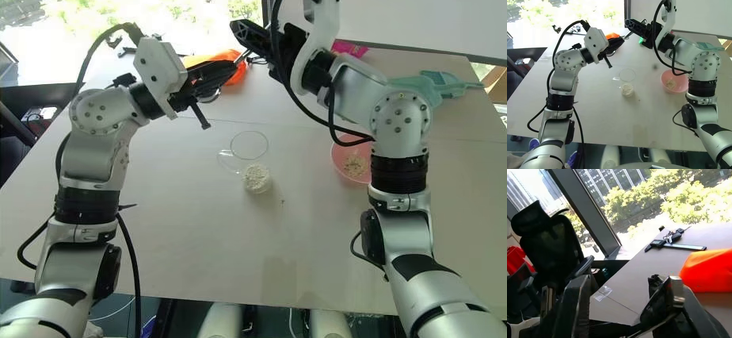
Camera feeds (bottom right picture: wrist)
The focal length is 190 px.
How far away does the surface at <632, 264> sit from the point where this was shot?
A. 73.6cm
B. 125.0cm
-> A. 73.6cm
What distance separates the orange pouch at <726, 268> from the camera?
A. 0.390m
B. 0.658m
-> A. 0.390m
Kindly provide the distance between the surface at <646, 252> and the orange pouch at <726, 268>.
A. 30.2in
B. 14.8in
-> B. 14.8in
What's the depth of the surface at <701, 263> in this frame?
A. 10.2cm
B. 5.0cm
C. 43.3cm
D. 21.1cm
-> C. 43.3cm
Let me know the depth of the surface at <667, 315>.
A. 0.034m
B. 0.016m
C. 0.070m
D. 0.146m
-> C. 0.070m
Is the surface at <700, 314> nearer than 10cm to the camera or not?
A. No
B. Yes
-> B. Yes
